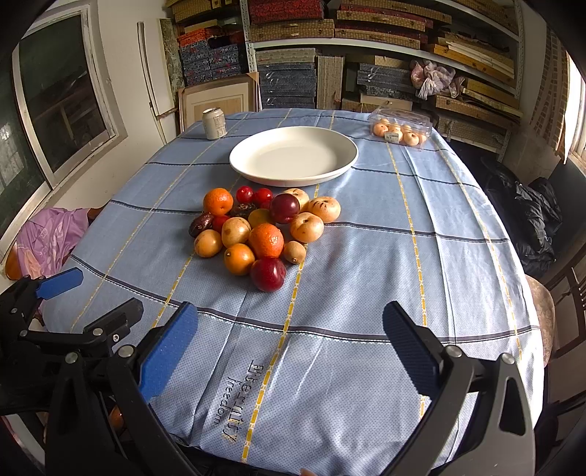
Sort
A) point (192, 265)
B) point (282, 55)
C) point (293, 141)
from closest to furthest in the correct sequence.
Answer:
point (192, 265) → point (293, 141) → point (282, 55)

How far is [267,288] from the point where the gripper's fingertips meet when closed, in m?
0.118

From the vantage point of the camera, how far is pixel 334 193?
37.2cm

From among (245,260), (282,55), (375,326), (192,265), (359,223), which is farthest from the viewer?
(282,55)

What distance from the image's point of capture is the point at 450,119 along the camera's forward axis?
1007 mm

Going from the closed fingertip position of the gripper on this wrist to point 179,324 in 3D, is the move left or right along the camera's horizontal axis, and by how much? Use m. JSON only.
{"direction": "left", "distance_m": 0.051}

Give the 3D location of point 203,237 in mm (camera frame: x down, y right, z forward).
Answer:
(-5, -116, 286)

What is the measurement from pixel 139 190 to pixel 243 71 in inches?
53.72

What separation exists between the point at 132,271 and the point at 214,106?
147.3cm

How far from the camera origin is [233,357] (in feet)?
0.669

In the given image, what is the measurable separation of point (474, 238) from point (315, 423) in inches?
14.01

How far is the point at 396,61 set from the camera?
990 millimetres

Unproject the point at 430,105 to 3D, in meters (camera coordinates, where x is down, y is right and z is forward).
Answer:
(-0.869, 0.902, 1.039)

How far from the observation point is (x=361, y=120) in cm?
62.2

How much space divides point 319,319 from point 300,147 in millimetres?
396

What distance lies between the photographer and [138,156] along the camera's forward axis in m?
1.211

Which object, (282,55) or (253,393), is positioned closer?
(253,393)

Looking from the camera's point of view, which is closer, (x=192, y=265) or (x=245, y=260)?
(x=245, y=260)

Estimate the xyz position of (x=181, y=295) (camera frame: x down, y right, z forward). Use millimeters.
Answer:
(70, -139, 259)

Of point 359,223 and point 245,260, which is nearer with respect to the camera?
point 245,260

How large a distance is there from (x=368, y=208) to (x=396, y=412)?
0.961 feet

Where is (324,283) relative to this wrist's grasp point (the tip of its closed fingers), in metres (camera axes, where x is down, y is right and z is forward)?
(0.014, 0.040, 0.131)

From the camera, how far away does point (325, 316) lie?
0.749 feet

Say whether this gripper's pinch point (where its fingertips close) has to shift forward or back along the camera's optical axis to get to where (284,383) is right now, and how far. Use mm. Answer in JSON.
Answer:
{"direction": "forward", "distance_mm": 55}

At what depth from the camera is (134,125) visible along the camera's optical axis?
110.9cm

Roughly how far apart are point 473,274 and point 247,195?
36.7cm

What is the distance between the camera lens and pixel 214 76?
1.297 m
